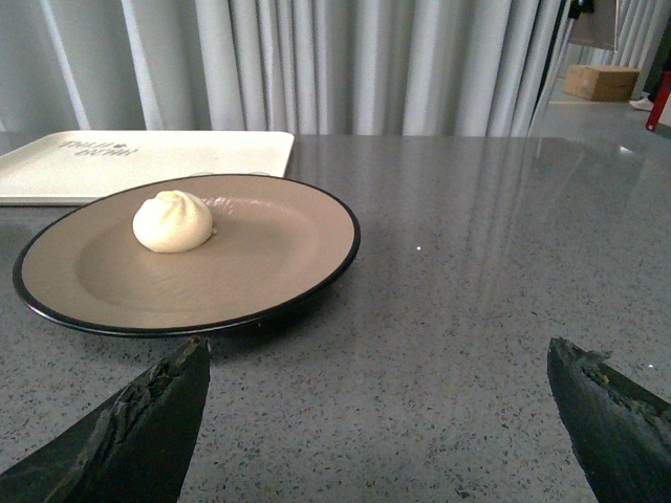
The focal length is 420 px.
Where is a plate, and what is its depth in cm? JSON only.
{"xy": [262, 263], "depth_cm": 31.0}
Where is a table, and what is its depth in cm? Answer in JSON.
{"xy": [472, 263], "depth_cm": 35.6}
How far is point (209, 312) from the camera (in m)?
0.23
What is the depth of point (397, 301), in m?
0.31
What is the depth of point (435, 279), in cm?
33.4
